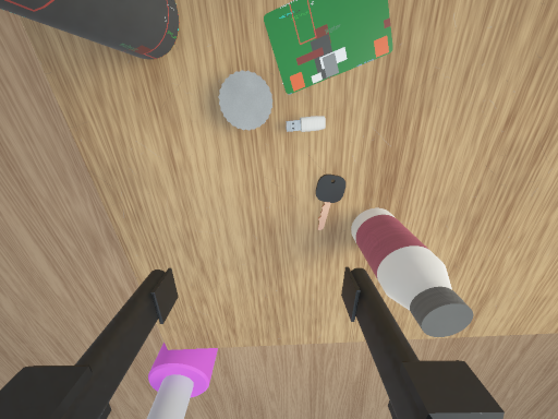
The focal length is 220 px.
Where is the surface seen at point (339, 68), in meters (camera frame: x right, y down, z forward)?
(0.047, -0.110, 0.168)

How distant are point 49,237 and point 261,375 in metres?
1.395

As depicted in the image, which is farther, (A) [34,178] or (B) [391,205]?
(A) [34,178]

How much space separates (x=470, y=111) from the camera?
0.184 meters

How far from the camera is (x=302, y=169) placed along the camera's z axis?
20.4cm

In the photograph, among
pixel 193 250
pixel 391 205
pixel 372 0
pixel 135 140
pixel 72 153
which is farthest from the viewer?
pixel 72 153

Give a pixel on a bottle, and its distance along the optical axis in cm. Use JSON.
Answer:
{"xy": [410, 273], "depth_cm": 14.7}

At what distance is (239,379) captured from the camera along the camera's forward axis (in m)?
1.431

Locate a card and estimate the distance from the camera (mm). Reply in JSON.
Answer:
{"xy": [326, 38], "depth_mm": 160}

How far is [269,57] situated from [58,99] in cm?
17.6

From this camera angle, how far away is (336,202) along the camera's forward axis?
0.718 ft

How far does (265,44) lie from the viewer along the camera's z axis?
0.532 feet

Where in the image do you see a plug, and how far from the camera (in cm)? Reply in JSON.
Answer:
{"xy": [306, 123], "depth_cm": 17.5}

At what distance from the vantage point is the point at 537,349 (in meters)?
1.323

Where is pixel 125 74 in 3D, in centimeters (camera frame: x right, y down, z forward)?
(-12.0, -10.6, 17.0)

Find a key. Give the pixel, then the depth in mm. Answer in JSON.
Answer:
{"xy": [328, 194], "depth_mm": 211}

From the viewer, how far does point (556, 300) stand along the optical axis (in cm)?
28.2

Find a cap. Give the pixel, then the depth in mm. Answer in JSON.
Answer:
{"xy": [245, 99], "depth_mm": 163}

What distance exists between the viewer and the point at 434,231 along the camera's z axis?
23.5cm

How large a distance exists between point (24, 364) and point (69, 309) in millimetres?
682

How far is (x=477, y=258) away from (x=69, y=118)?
43.6 centimetres

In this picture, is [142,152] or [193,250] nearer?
[142,152]
